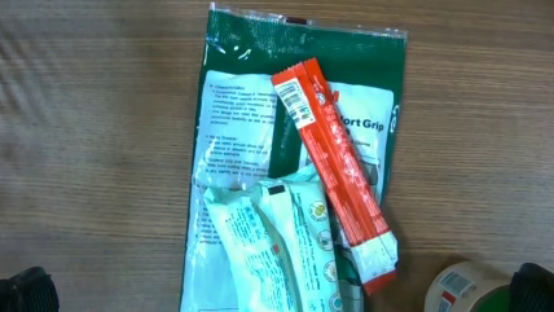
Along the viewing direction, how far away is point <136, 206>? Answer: 11.6 inches
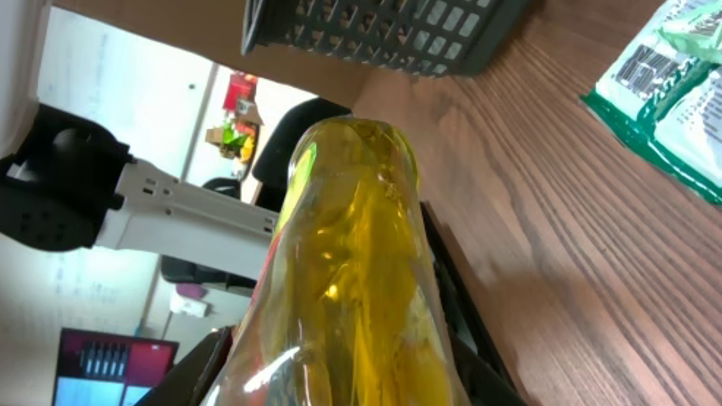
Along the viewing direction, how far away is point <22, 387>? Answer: 126.3 inches
